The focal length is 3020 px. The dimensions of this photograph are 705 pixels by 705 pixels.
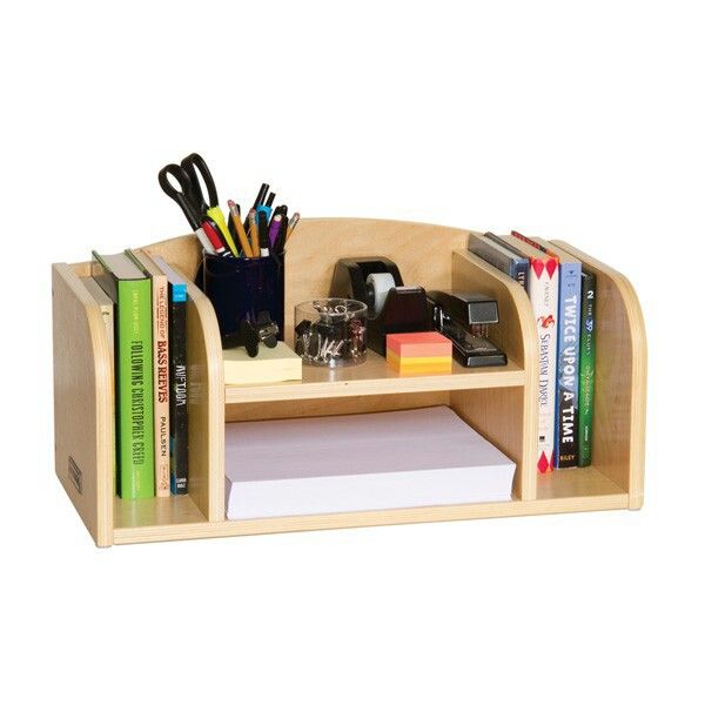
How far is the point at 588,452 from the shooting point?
456 centimetres

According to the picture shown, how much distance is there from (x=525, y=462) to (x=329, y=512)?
0.97ft

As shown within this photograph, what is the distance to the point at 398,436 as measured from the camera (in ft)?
14.8

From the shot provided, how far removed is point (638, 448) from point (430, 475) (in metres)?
0.33

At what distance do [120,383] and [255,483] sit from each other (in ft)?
0.83

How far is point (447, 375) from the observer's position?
14.0 feet

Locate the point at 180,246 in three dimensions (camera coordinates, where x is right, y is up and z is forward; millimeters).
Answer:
(-257, 159, 4504)

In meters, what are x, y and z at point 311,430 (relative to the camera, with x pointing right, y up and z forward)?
(-0.06, -0.12, 4.53)

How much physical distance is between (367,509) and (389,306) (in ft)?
1.03

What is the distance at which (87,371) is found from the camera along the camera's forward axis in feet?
13.6

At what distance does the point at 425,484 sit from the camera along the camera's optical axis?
428 cm

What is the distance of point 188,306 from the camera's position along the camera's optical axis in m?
4.22

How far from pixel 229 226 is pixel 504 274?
411 mm

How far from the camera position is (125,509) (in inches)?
168

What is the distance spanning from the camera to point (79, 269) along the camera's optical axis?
4480 mm

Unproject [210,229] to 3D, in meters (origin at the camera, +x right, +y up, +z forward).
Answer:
(-0.21, 0.18, 4.38)

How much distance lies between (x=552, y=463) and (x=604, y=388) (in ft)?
0.49

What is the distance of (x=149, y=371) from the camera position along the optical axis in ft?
14.0
